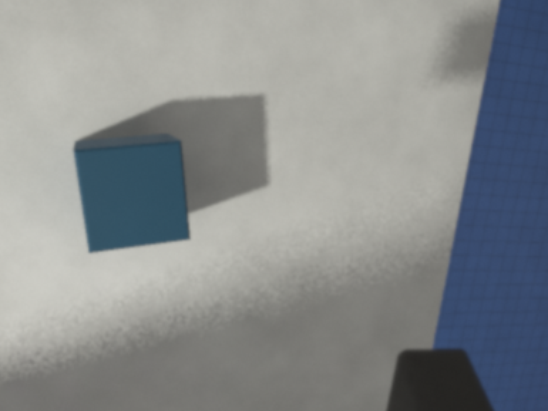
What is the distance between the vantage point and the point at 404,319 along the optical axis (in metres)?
0.28

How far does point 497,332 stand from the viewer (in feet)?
3.97

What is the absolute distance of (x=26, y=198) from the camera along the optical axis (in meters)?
0.21

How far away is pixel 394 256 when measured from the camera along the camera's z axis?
10.78 inches

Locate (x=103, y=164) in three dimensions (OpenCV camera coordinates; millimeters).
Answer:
(-59, -14, 183)

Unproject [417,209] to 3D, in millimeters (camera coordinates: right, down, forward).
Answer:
(72, 3, 272)

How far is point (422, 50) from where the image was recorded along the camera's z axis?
0.26 m

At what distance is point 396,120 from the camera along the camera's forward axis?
0.848 ft

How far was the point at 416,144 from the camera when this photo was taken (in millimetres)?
265

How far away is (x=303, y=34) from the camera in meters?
0.24

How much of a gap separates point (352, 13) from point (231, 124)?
0.07m

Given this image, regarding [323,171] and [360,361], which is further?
[360,361]

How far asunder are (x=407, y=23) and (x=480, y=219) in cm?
96.1

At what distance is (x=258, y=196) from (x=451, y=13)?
0.12 metres

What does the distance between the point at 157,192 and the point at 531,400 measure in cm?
137.4
